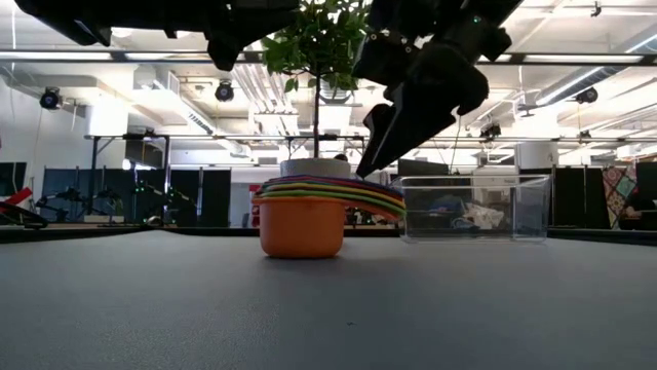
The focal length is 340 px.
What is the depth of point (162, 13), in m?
0.34
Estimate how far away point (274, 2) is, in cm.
35.6
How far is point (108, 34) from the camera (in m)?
0.36
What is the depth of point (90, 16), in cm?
32.8
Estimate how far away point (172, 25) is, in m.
0.35
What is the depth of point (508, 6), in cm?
37.9
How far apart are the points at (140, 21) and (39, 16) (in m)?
0.10
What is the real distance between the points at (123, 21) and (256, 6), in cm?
13.8
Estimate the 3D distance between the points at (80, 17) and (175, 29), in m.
0.08
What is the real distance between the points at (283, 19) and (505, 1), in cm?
24.8
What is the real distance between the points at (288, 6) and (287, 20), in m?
0.03
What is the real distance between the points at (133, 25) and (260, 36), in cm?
13.1
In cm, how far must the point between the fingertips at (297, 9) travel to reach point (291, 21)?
1.4
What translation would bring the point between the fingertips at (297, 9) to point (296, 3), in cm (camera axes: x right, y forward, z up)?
0.0, -1.5, -0.1
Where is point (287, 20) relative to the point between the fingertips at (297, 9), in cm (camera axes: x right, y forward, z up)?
-1.1, 0.7, -0.8
